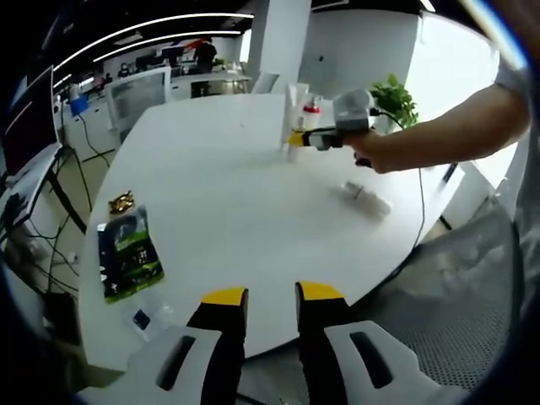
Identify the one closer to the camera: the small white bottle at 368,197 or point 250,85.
the small white bottle at 368,197

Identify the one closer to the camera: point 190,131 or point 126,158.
point 126,158

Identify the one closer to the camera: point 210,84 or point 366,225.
point 366,225

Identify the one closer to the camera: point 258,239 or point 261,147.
point 258,239

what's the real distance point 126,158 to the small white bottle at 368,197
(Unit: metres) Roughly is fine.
approx 0.63 metres

